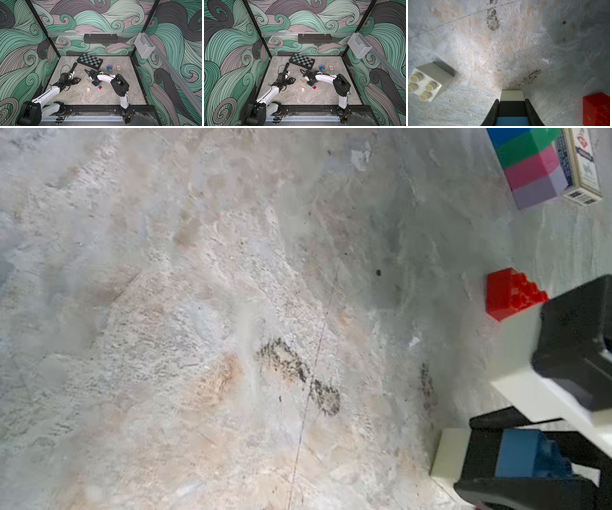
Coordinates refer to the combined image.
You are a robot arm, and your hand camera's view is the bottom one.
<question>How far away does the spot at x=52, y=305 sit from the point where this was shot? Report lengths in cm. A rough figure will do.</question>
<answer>16 cm</answer>
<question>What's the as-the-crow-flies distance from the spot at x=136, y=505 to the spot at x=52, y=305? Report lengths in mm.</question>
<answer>76 mm</answer>
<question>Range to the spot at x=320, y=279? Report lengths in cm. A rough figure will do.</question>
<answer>25 cm</answer>
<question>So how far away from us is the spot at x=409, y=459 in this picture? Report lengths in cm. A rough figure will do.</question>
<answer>27 cm</answer>
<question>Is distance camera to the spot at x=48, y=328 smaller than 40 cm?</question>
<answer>yes</answer>
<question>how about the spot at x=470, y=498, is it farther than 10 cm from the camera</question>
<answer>yes</answer>
